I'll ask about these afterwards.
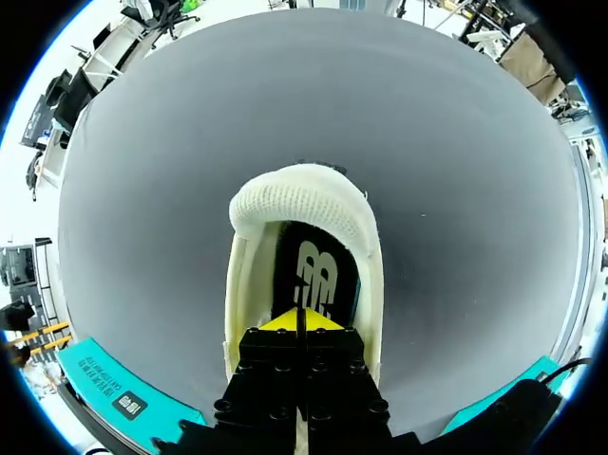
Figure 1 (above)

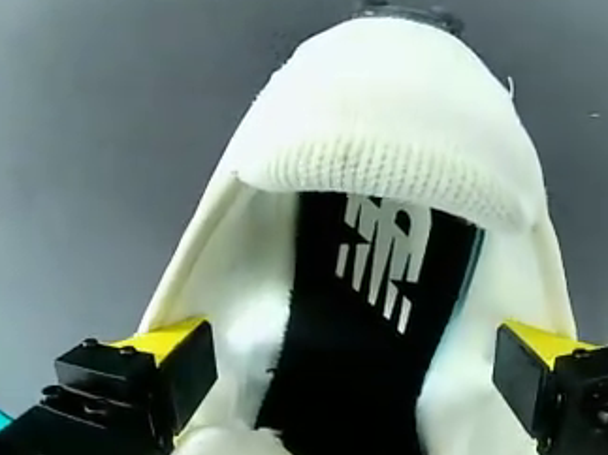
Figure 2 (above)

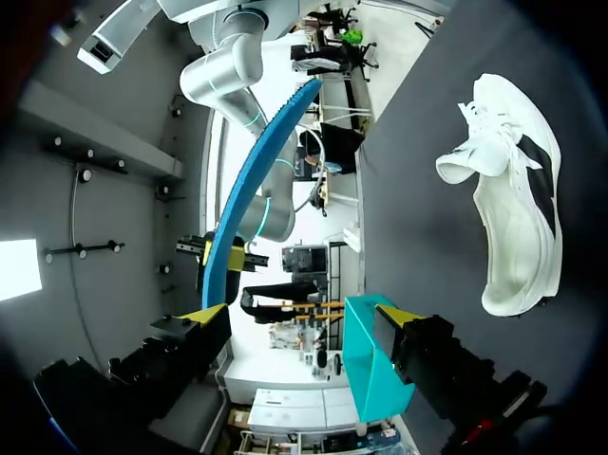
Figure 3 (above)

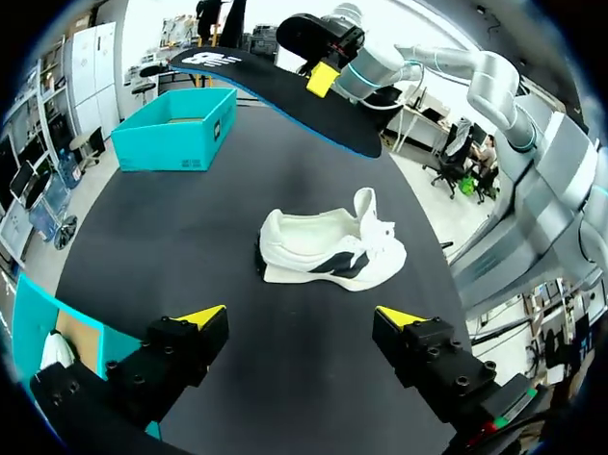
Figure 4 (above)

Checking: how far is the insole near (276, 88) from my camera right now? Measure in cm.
15.3
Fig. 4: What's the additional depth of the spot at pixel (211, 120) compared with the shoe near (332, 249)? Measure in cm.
12.8
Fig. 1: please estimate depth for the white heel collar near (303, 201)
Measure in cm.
7.9
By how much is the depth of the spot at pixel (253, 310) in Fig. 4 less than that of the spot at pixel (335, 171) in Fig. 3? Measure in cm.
199.7
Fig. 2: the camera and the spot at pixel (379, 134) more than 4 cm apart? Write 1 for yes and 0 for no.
1
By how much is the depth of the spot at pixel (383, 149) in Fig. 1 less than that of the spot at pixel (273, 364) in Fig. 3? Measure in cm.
302.7
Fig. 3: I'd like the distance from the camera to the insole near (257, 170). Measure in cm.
11.8
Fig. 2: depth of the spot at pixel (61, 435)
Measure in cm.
5.1
